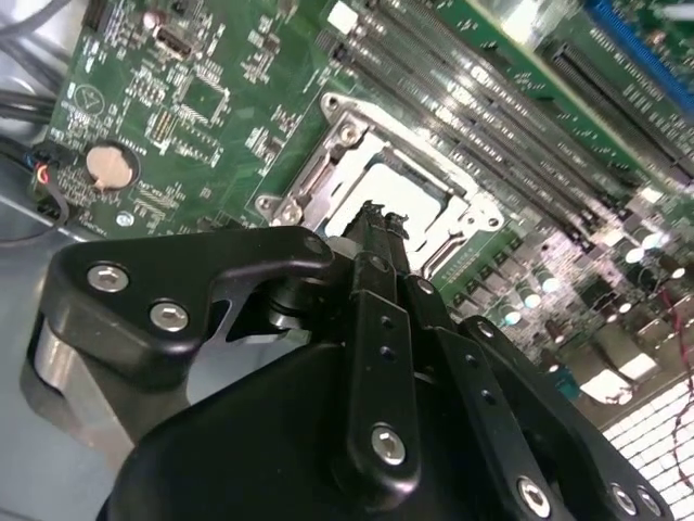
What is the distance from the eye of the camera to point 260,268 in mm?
94

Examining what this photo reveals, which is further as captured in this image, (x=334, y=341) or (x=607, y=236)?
(x=607, y=236)

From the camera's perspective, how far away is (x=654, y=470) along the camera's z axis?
0.654ft

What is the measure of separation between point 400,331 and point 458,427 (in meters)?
0.022

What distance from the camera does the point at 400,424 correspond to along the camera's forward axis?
0.220 feet

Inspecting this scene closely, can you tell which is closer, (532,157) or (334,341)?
(334,341)

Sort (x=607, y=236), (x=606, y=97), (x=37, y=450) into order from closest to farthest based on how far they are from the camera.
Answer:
(x=606, y=97) < (x=607, y=236) < (x=37, y=450)

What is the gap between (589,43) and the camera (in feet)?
0.549

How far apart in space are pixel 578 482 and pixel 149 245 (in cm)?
9.4

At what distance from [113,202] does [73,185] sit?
19 mm

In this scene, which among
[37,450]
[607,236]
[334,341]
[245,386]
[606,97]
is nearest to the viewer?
[245,386]

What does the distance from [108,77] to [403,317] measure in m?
0.161

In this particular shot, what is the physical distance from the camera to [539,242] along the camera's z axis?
0.696ft

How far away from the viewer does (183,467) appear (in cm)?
5.4

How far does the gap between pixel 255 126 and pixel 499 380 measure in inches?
5.55

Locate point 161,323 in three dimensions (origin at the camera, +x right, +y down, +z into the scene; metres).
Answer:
(-0.029, 0.010, 0.068)

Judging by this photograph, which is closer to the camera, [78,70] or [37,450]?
[78,70]

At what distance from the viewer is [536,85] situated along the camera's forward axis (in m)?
0.156

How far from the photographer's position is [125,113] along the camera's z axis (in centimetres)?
18.3

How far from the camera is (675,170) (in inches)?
7.19

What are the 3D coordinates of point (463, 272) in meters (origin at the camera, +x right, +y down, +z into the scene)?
(0.061, 0.007, 0.221)

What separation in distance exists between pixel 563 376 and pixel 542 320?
4.3 centimetres

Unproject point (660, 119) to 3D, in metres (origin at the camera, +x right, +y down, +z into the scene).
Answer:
(0.135, -0.059, 0.181)
